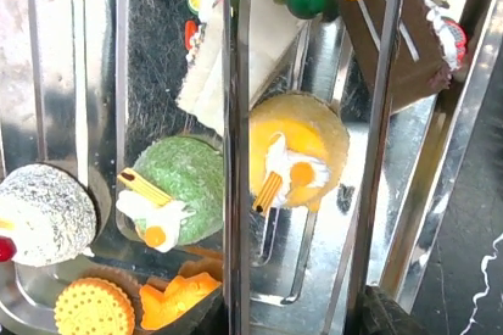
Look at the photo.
the cherry @ (x=0, y=247) distance from viewpoint = 24.2cm
fingertip-to-cherry @ (x=0, y=247) lateral offset = left: 15.5cm
